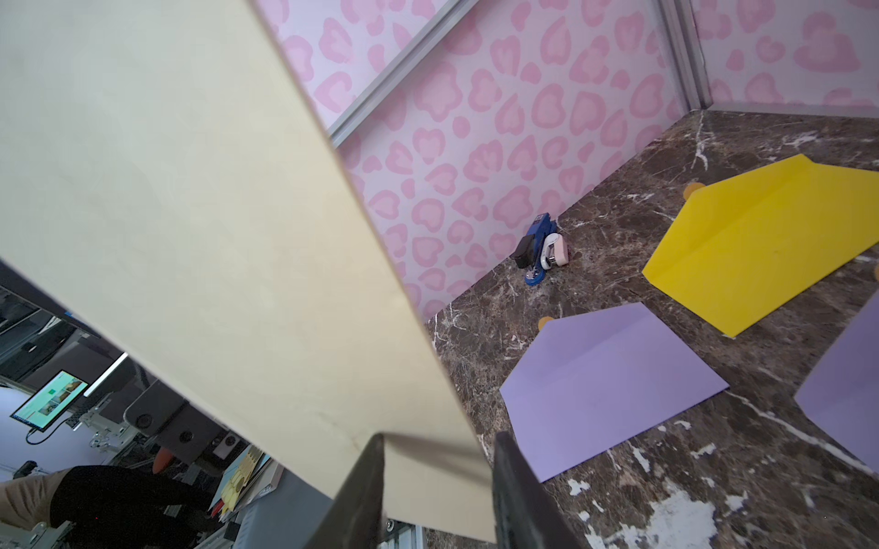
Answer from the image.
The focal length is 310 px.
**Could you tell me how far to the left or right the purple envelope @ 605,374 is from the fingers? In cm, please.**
right 20.5

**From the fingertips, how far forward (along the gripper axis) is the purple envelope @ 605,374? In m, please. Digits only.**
0.224

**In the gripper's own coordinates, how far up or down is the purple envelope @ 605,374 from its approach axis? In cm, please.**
down 18.0

